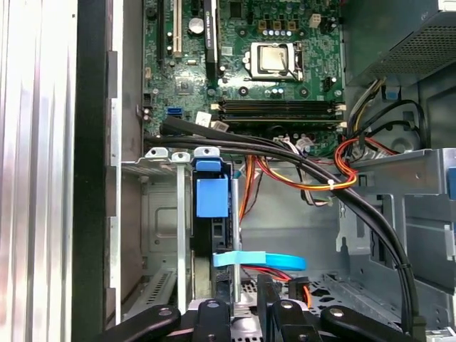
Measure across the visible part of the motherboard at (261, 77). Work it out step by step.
Physical span ≈ 24.4 cm
Opposite edges: (144, 77), (342, 77)
Apparent span = 342 - 144 = 198 px
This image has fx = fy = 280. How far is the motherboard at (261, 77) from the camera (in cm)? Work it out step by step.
Distance = focal length * physical span / apparent span = 280 * 24.4 / 198 = 34.5 cm
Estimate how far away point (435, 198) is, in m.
0.209
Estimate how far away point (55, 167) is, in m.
0.339
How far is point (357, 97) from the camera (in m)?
0.361
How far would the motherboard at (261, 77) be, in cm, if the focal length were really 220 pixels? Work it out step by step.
Distance = focal length * physical span / apparent span = 220 * 24.4 / 198 = 27.1 cm
